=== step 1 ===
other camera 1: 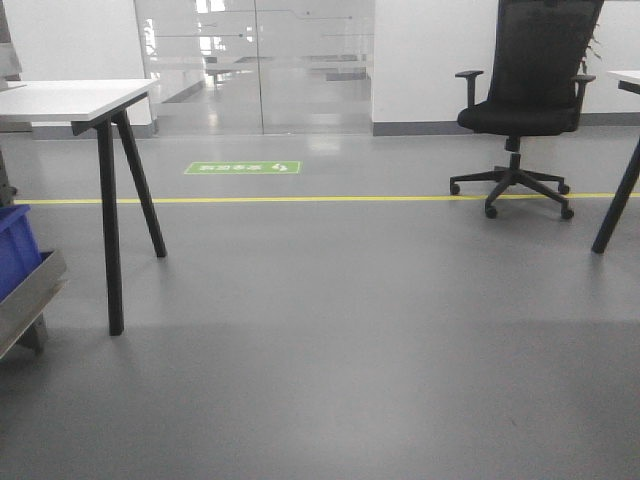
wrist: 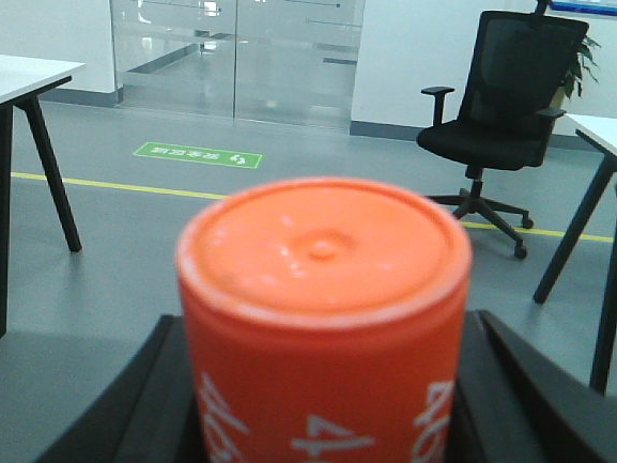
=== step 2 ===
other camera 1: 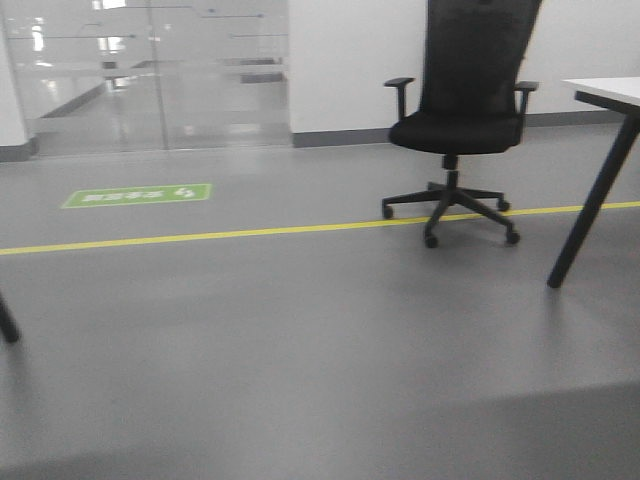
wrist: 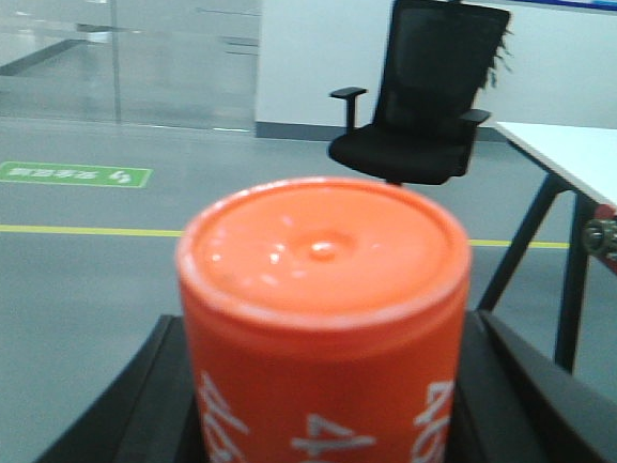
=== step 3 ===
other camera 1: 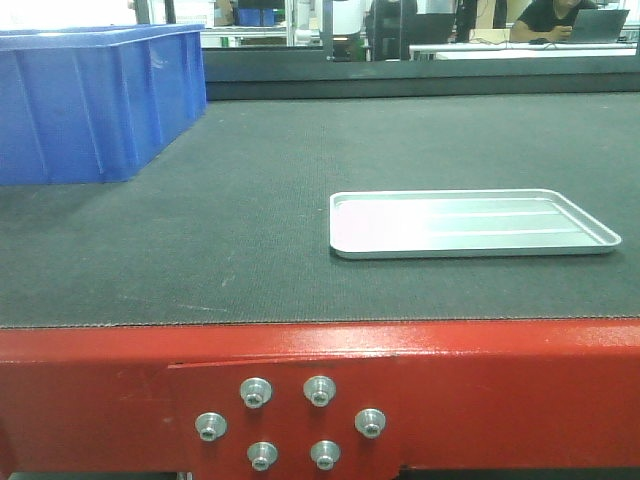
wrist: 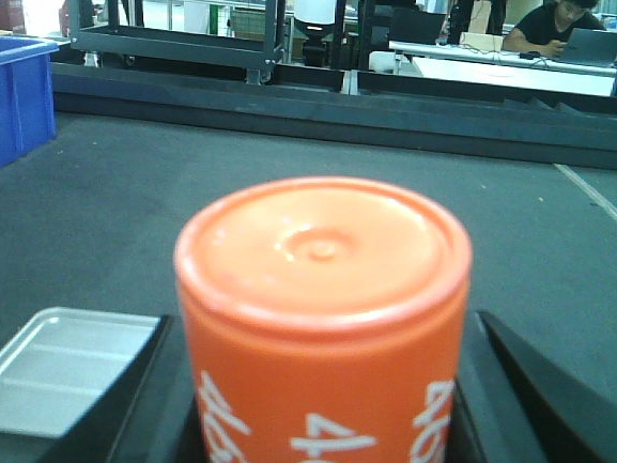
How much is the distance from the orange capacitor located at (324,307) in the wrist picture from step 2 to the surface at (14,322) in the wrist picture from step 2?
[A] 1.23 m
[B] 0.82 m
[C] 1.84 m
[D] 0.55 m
C
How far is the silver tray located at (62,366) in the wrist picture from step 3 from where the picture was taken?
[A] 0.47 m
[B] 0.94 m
A
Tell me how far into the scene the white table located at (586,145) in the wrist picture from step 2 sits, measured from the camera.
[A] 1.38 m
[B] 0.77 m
A
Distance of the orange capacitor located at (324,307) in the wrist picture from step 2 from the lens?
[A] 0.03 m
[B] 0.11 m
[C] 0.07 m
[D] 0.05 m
C
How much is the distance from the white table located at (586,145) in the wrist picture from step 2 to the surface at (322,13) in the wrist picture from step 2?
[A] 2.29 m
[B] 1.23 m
A
